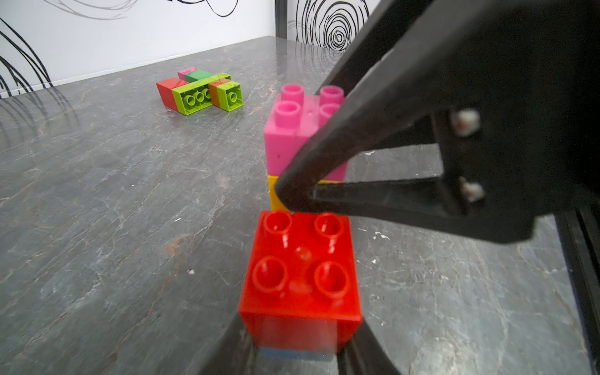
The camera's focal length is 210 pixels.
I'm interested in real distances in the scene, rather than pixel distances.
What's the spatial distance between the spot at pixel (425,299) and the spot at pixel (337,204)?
4.9 inches

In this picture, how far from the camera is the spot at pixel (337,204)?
3.1 inches

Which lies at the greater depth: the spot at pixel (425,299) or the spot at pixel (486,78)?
the spot at pixel (425,299)

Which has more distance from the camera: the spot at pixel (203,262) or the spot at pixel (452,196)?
the spot at pixel (203,262)

